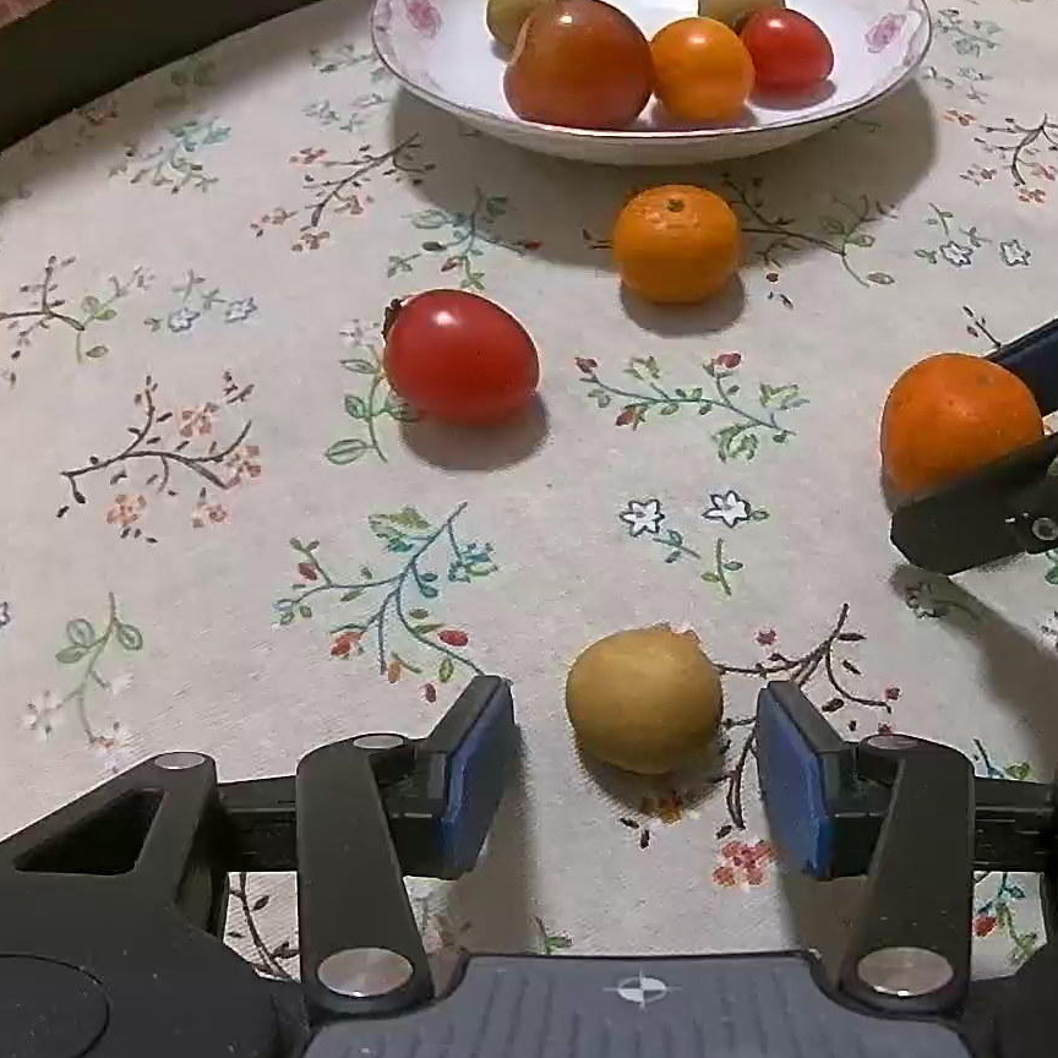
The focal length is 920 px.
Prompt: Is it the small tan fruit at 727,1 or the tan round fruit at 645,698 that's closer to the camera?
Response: The closer one is the tan round fruit.

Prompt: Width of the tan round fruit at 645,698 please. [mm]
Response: 27 millimeters wide.

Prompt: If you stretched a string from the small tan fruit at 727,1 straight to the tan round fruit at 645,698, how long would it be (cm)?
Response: It comes to 23.7 centimeters.

